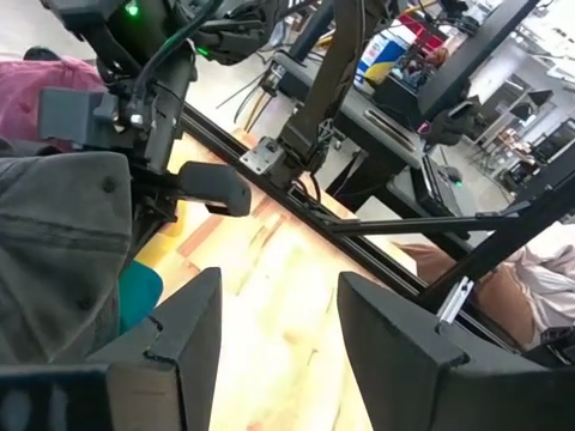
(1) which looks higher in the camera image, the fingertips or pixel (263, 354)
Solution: the fingertips
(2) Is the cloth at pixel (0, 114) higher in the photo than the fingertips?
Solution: yes
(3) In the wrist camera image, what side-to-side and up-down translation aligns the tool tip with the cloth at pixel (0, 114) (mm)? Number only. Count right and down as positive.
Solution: (-228, -27)
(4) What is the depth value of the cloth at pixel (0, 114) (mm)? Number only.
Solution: 334
